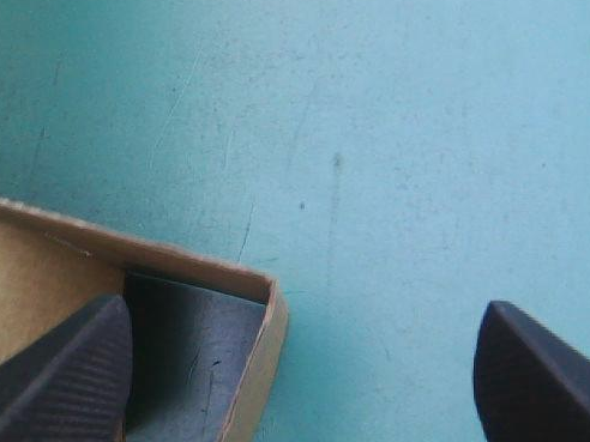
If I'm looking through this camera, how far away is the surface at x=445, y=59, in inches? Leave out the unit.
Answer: 16
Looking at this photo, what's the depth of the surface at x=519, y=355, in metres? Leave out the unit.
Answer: 0.10
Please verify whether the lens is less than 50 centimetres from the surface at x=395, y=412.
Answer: yes
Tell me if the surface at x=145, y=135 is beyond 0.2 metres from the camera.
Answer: yes
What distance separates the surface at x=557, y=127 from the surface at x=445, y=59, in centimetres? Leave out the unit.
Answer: 9
